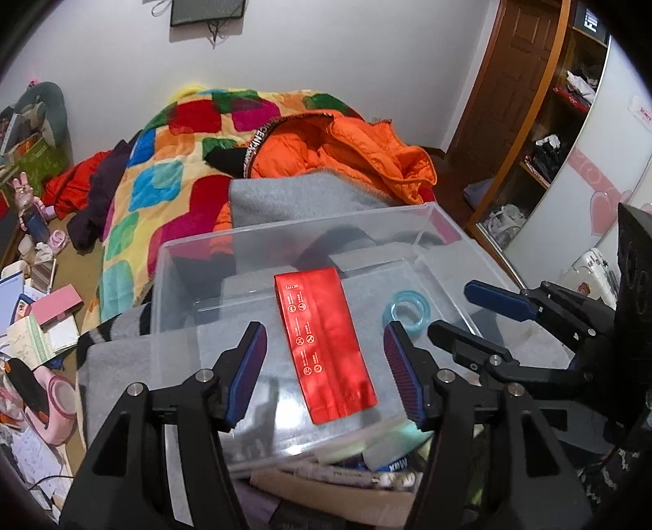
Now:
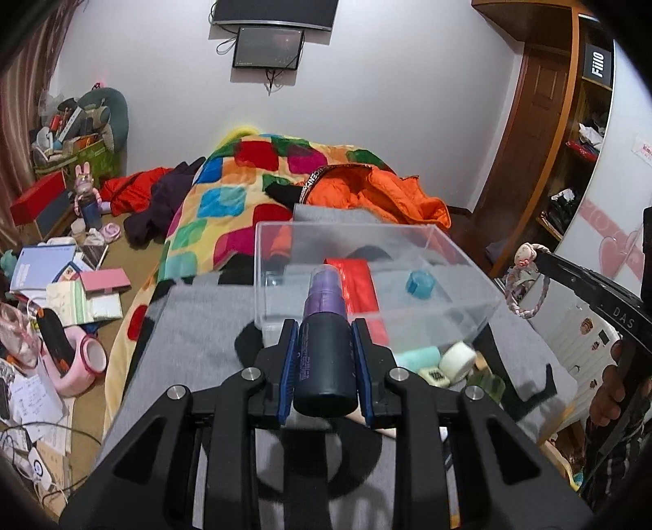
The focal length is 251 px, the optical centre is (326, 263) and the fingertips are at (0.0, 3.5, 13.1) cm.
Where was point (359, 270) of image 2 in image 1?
[325, 288]
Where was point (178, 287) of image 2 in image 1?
[96, 348]
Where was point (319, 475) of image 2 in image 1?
out of view
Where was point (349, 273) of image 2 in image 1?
[310, 297]
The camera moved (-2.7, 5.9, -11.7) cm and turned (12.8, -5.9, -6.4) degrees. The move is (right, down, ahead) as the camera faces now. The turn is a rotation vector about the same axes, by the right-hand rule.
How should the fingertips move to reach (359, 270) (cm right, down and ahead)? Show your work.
In image 1: (325, 288)
Lens distortion: small
Without the rotation = (325, 288) rotated by (-12.8, 5.9, 6.4) degrees = (345, 348)
Shift in y = 348 − 270 = 78 px
Pixels from centre = 348 − 263 = 85 px
Depth = (focal length × move down − pixels from centre × move ahead) ÷ shift = (251 × 5.9 − 85 × (-11.7)) ÷ 78 = (1480.9 − (-994.5)) ÷ 78 = 2475.4 ÷ 78 = 31.7 cm
Right of the camera = (x − centre x) × depth ÷ focal length = (359 − 326) × 31.7 ÷ 251 = 4.2 cm
Down from the camera = (y − centre y) × depth ÷ focal length = (270 − 263) × 31.7 ÷ 251 = 0.9 cm
Offset = (right, down, depth) − fingertips = (4.2, 0.9, 31.7) − (0.0, 3.5, 13.1) = (4.2, -2.6, 18.6) cm
Between the fingers? no
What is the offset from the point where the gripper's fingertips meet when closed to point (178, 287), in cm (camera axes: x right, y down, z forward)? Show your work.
In image 1: (96, 348)
Lens distortion: too large to triangulate
Estimated depth ≈ 26.7 cm
Right of the camera ≈ -18.1 cm
Down from the camera ≈ 2.9 cm
Offset = (right, down, depth) − fingertips = (-18.1, 2.9, 26.7) − (0.0, 3.5, 13.1) = (-18.1, -0.6, 13.6) cm
Between the fingers? no
